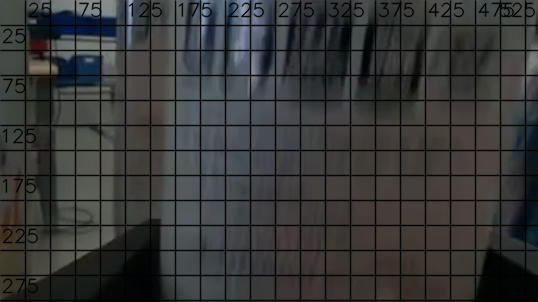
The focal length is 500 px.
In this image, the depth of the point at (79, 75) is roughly 464.1 centimetres.
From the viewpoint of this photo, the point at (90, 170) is 341.3 centimetres away.
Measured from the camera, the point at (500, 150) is 7.4 centimetres away.
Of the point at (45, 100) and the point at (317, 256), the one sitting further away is the point at (45, 100).
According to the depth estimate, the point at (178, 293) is 8.1 centimetres from the camera.
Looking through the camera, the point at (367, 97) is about 6.4 centimetres away.
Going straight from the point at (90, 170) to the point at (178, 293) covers 354.3 centimetres.
